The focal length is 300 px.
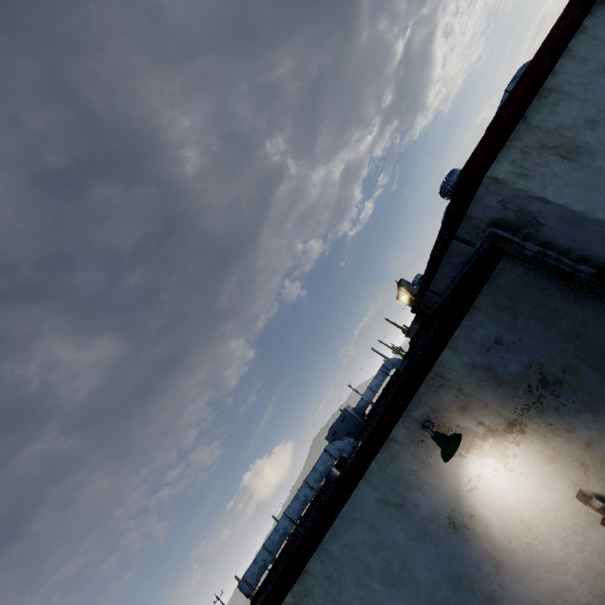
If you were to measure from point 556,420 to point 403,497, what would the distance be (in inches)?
97.0

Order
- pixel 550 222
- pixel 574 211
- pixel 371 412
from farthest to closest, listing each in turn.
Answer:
pixel 371 412
pixel 550 222
pixel 574 211

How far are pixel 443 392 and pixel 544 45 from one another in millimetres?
4663

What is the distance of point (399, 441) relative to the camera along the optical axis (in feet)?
15.7

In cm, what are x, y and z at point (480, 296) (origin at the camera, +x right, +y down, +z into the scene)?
(285, -10, 484)

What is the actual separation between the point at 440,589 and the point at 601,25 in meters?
7.54

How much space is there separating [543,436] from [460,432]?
1.06m

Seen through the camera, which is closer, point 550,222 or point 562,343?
point 550,222

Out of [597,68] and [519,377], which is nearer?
[597,68]

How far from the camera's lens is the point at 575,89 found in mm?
3504

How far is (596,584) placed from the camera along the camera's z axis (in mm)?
3861

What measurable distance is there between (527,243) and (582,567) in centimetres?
429

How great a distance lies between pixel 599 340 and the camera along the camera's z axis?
4.30 metres

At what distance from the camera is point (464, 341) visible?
15.7ft

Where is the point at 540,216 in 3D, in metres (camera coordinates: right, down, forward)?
(2.90, -1.04, 3.68)

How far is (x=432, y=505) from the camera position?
451cm

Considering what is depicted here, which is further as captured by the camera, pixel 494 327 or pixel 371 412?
pixel 371 412

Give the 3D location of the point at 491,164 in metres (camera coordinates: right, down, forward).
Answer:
(2.22, -1.62, 3.56)

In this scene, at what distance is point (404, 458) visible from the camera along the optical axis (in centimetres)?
473

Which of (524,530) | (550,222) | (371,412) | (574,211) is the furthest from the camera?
(371,412)

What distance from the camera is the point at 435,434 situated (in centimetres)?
418

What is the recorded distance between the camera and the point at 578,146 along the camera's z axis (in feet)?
11.1

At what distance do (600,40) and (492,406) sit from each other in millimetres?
4750
